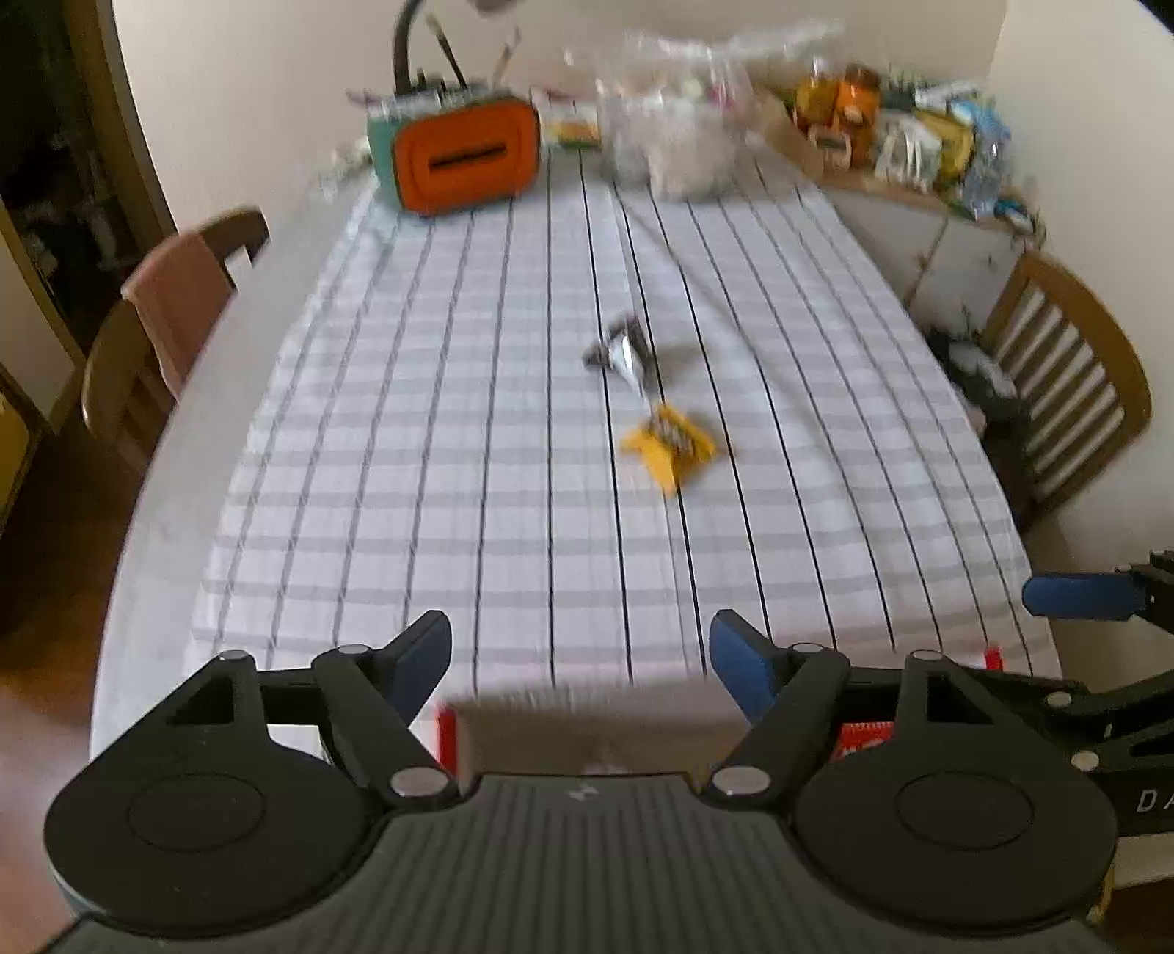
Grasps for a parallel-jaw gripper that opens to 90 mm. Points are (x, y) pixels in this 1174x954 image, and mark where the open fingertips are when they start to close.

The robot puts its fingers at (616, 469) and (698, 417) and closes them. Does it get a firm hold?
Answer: Yes

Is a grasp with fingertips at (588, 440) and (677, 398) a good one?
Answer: No

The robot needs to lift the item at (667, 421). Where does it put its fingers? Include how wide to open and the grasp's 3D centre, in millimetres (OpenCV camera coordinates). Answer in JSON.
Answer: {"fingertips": [[621, 418], [712, 485]], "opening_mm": 89, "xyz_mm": [63, -30, 407]}

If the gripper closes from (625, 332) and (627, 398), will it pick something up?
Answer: Yes

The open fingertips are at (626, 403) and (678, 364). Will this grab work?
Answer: No

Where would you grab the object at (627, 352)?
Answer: [[597, 385], [656, 339]]

